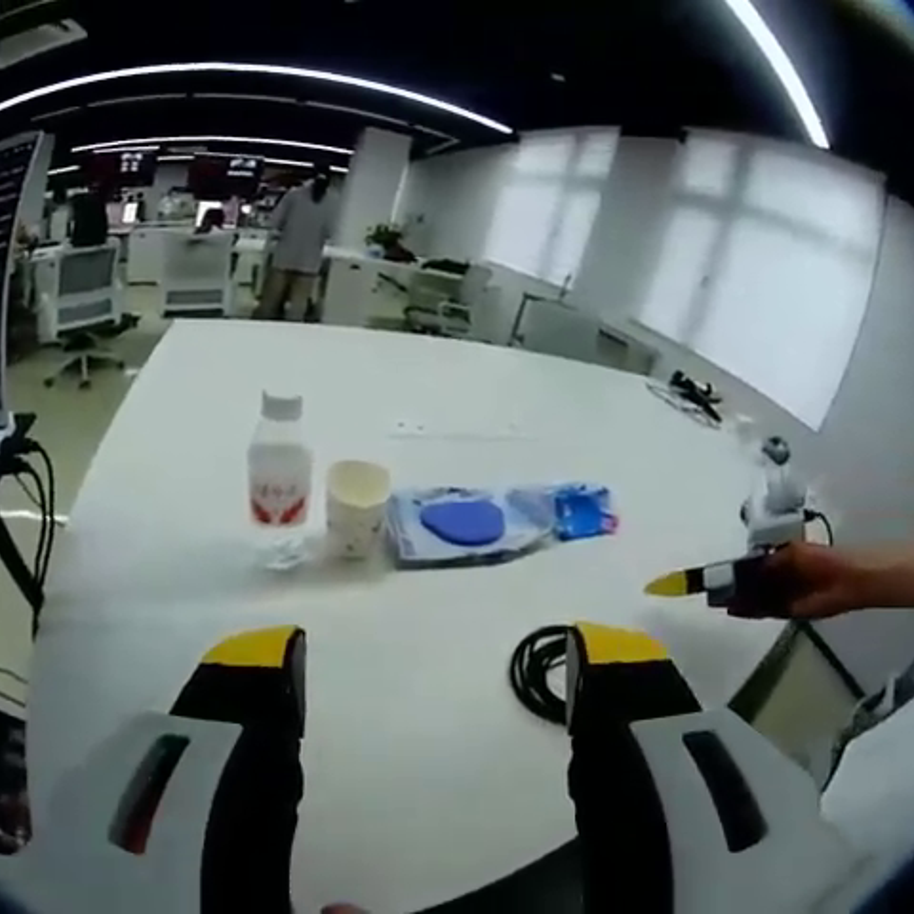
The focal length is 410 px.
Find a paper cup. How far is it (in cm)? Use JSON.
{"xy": [357, 484], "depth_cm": 38.7}
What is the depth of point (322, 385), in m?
0.744
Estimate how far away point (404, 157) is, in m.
4.676
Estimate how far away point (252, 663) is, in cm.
8.1
